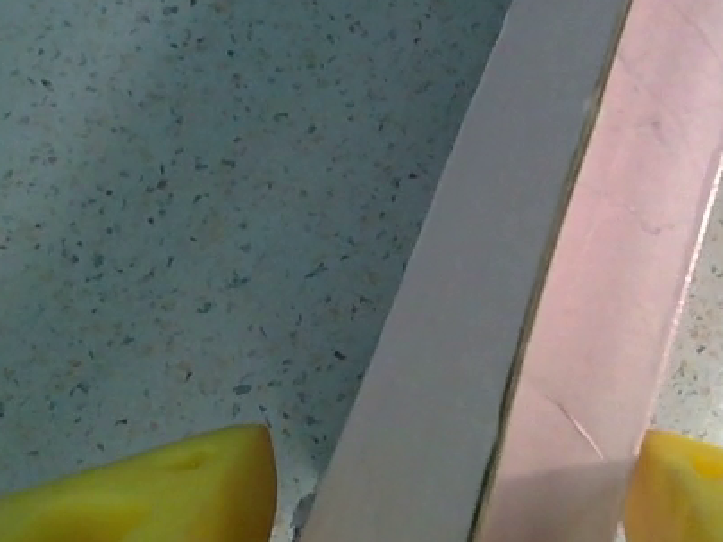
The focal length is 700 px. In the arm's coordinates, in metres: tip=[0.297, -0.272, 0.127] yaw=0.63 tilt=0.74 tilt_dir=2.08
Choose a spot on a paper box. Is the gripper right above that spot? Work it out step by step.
Paper box: at (464, 521)
Spot straight below the gripper: (447, 467)
Error right in the image ≈ 0.000 m
Error up in the image ≈ -0.004 m
Image right, in the arm's axes = (cos(yaw), sin(yaw)) = (cos(0.63), sin(0.63)) = (0.808, 0.589)
Image up, in the arm's axes = (-sin(yaw), cos(yaw)) = (-0.589, 0.808)
Move = error right × image right + error up × image up = 0.000 × (0.808, 0.589) + (-0.004) × (-0.589, 0.808) = (0.002, -0.003) m
Target = tip + move = (0.297, -0.272) + (0.002, -0.003) = (0.299, -0.275) m
Length of the move = √(0.002² + (-0.003)²) = 0.004 m
Lined up (within 0.02 m)? 0.004 < 0.02, so yes
